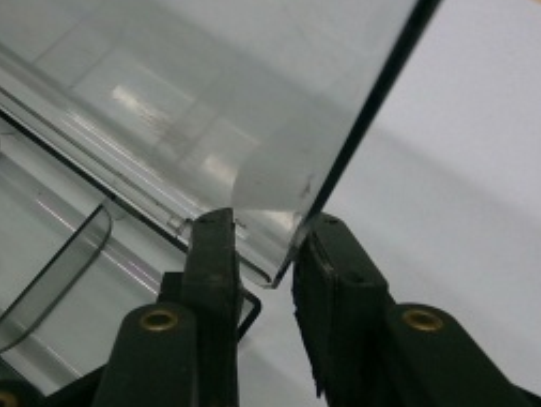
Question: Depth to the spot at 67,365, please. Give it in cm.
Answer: 15.1

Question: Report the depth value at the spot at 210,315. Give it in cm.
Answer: 7.5

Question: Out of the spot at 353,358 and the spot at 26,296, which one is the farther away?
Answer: spot at 26,296

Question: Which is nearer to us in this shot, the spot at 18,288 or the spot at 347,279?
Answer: spot at 347,279

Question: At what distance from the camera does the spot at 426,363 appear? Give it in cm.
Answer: 6.3

